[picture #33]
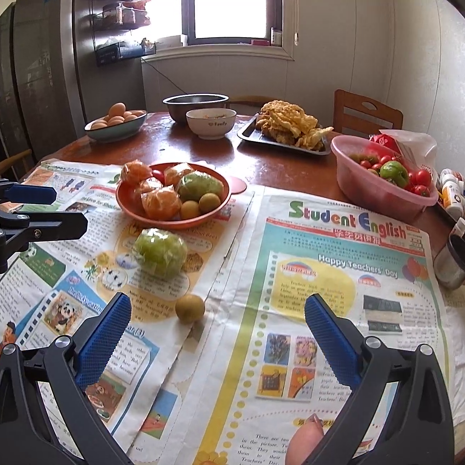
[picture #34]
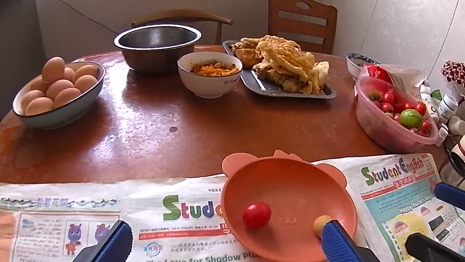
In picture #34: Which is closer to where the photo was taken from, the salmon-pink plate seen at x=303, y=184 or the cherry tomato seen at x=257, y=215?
The cherry tomato.
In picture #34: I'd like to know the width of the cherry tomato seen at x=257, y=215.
30 millimeters.
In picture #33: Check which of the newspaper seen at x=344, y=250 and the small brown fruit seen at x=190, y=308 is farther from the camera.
The newspaper.
